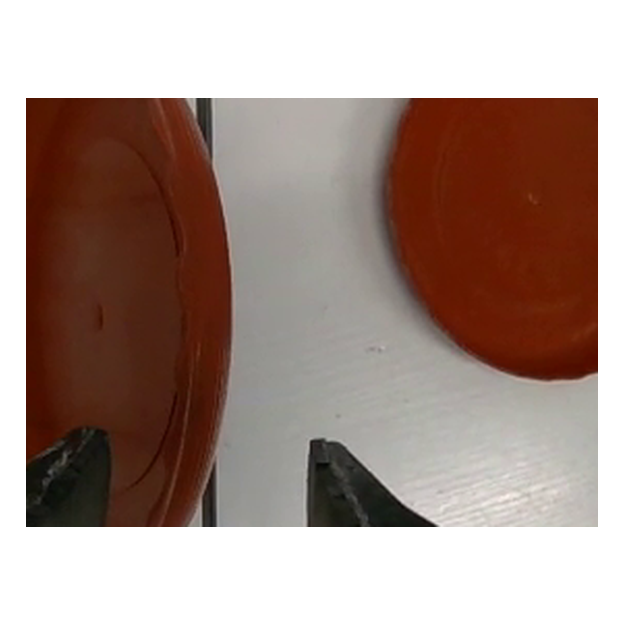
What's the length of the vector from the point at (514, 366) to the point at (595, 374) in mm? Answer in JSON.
{"estimate_mm": 57}
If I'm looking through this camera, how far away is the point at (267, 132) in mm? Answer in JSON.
{"estimate_mm": 350}
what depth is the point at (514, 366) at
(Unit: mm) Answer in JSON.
{"estimate_mm": 385}
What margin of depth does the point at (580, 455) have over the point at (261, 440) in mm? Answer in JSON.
{"estimate_mm": 64}
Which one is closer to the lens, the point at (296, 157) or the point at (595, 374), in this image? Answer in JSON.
{"estimate": "point at (296, 157)"}
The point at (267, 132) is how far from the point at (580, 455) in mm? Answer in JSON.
{"estimate_mm": 222}
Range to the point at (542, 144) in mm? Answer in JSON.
{"estimate_mm": 400}
